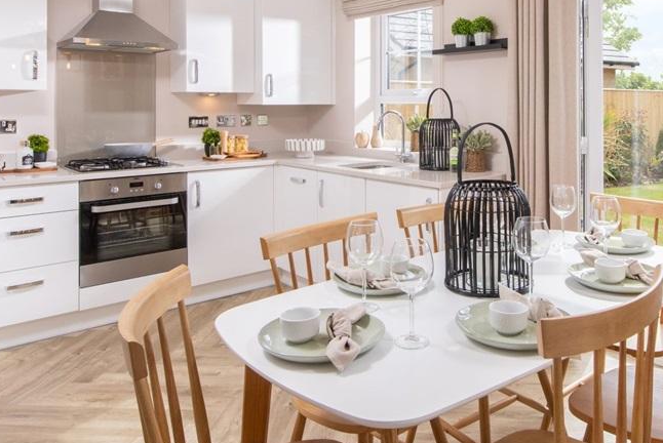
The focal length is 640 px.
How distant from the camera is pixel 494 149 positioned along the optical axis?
382cm

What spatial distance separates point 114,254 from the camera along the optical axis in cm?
413

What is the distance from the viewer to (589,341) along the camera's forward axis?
1116mm

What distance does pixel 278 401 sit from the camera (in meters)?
2.96

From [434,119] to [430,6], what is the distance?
88cm

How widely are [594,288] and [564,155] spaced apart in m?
1.74

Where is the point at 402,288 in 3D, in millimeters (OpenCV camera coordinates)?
(169, 157, 1475)

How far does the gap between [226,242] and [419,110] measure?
1678mm

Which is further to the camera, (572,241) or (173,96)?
(173,96)

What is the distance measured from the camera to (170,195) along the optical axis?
430 cm

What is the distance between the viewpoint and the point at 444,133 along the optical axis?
391cm

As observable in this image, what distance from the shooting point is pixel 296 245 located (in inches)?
80.4

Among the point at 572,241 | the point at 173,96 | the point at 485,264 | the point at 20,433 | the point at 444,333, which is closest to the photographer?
the point at 444,333

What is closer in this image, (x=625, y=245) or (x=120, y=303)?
(x=625, y=245)

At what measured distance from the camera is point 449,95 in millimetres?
4141

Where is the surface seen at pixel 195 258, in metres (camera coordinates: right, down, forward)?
(-0.91, 0.26, 4.46)

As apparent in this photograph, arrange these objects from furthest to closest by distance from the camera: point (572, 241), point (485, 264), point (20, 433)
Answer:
point (20, 433)
point (572, 241)
point (485, 264)

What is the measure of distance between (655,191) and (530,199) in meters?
0.79

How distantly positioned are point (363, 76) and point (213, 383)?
9.10ft

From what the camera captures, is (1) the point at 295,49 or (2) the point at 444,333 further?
(1) the point at 295,49

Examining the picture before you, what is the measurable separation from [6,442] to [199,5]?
10.1 ft

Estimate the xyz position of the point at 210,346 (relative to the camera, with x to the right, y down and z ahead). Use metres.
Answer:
(-0.67, 0.71, 3.70)

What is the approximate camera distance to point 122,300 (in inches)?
165
